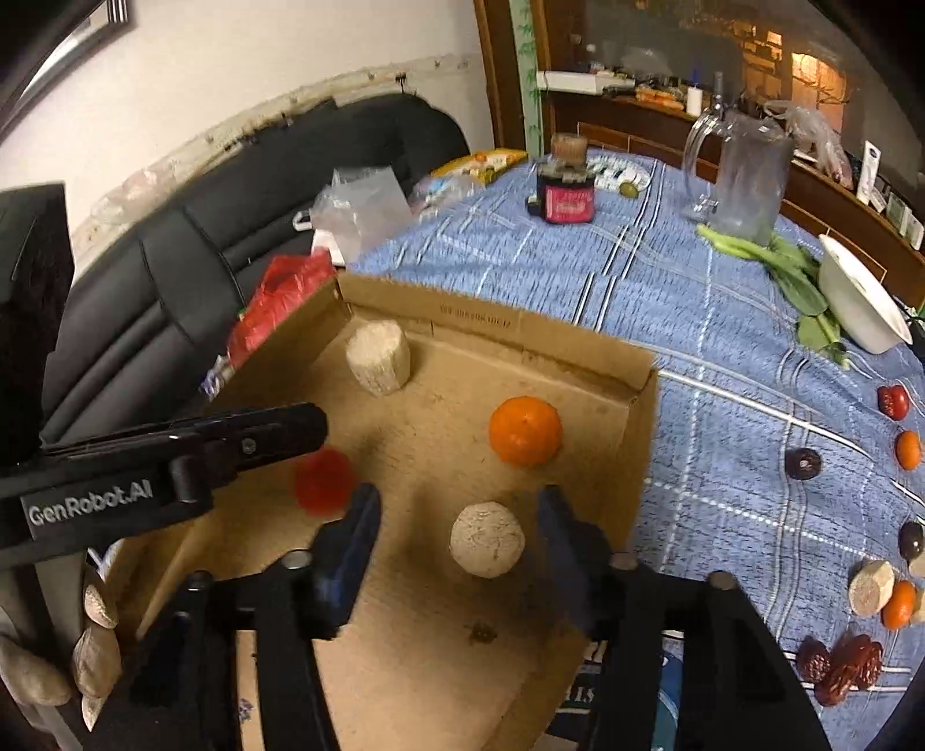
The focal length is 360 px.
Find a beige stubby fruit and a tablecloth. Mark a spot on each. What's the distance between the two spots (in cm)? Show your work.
Beige stubby fruit: pixel (378, 357), depth ≈ 17.7 cm
Tablecloth: pixel (722, 463), depth ≈ 14.9 cm
Gap across the image ≈ 19.0 cm
Depth gap = 17.7 − 14.9 = 2.8 cm
Distance = √(gap across the image² + depth gap²) = √(19.0² + 2.8²) = 19.2 cm
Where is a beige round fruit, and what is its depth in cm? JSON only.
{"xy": [487, 539], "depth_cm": 11.5}
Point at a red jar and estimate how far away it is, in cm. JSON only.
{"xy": [566, 203], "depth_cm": 28.3}
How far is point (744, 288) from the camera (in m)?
0.224
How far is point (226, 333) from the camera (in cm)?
77.0
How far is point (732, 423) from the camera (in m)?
0.160
